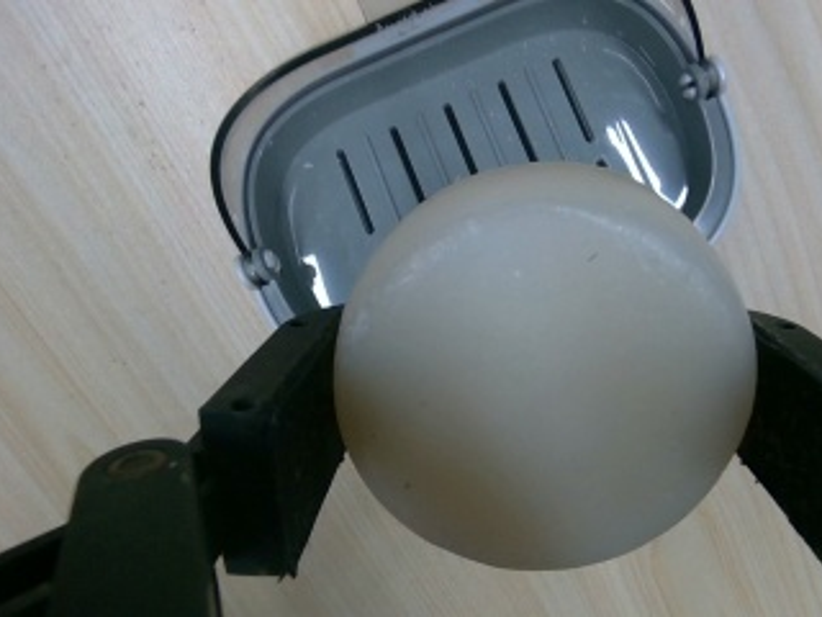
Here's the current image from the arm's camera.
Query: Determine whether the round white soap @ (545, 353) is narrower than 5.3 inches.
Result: Yes
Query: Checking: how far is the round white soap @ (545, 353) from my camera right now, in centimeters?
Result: 7.6
